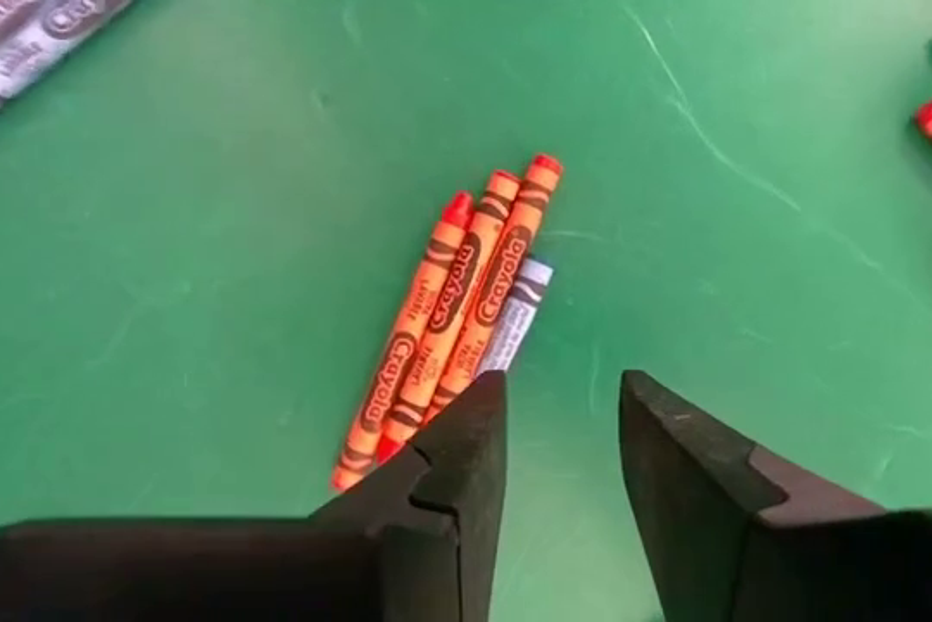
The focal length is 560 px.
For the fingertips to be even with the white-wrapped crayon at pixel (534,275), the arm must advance 5.4 cm.
